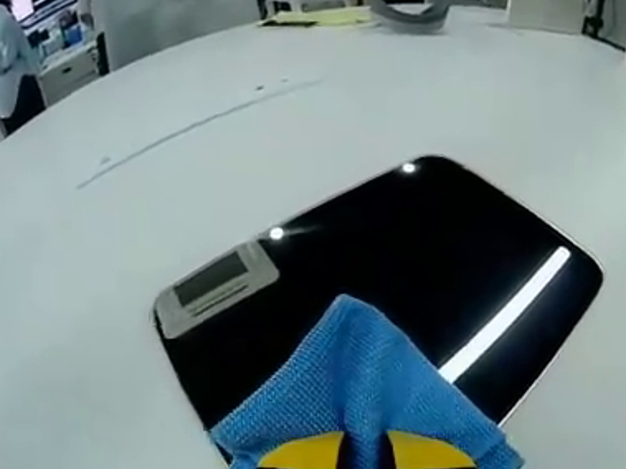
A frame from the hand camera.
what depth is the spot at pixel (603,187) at 23 centimeters
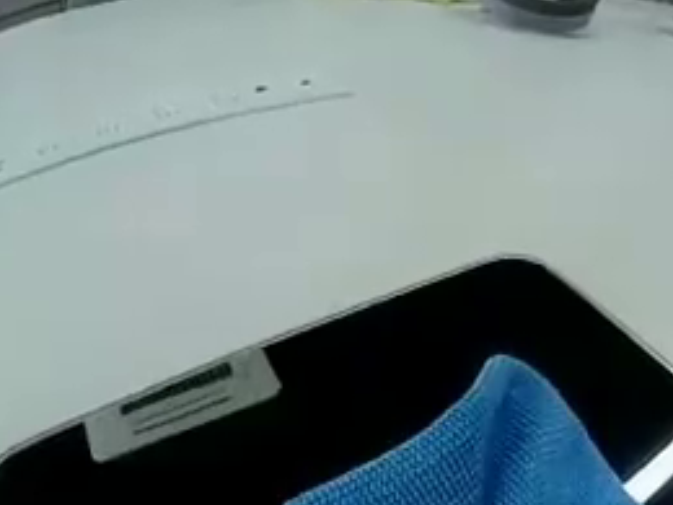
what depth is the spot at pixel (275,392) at 17 centimeters
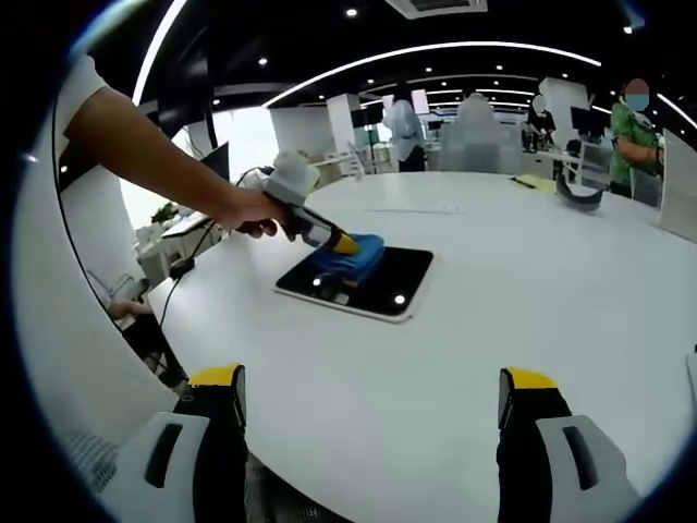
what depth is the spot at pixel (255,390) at 20 centimeters
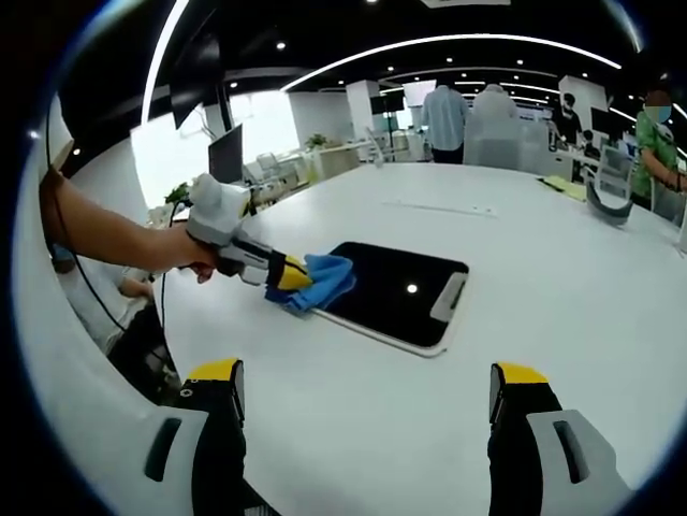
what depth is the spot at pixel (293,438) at 15 centimeters
